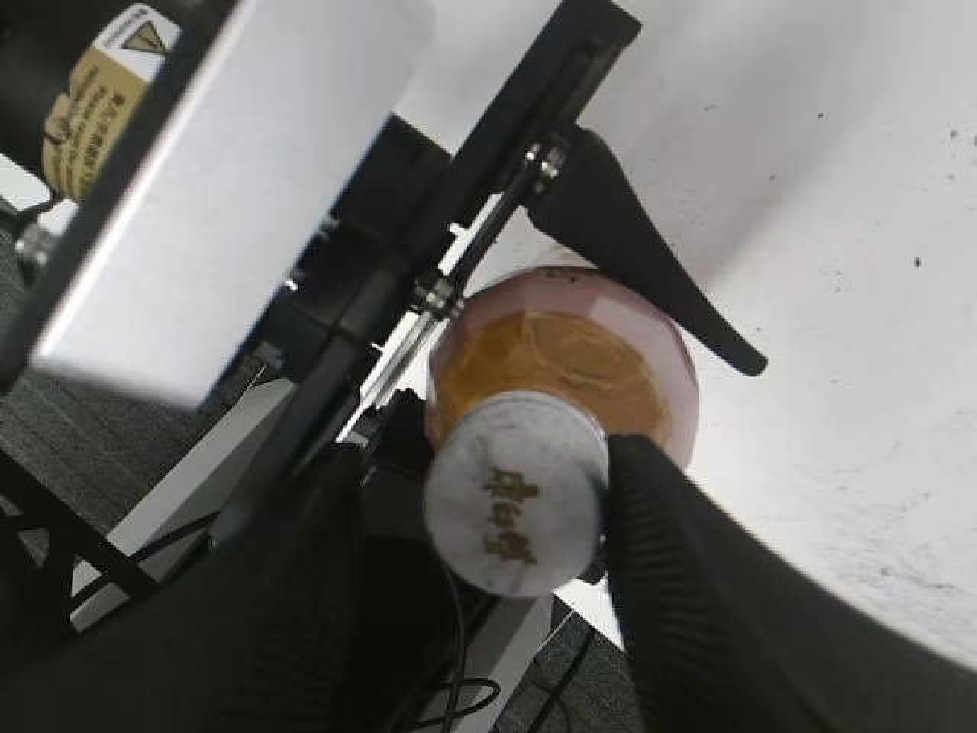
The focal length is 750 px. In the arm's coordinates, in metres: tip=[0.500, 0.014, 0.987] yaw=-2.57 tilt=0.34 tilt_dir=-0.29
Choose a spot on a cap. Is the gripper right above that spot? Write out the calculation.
Cap: pixel (515, 512)
Going straight down, the gripper lands at: (484, 494)
Error right in the picture: about 0.005 m
Error up in the picture: about -0.002 m
Picture right, in the arm's axes = (cos(yaw), sin(yaw)) = (cos(-2.57), sin(-2.57)) = (-0.841, -0.541)
Picture up, in the arm's axes = (-sin(yaw), cos(yaw)) = (0.541, -0.841)
Move = error right * picture right + error up * picture up = 0.005 * (-0.841, -0.541) + (-0.002) * (0.541, -0.841) = (-0.005, -0.001) m
New position = tip + move = (0.500, 0.014) + (-0.005, -0.001) = (0.495, 0.013) m
Distance to move = sqrt((-0.005)^2 + (-0.001)^2) = 0.005 m
Lined up (within 0.02 m)? 0.005 < 0.02, so yes
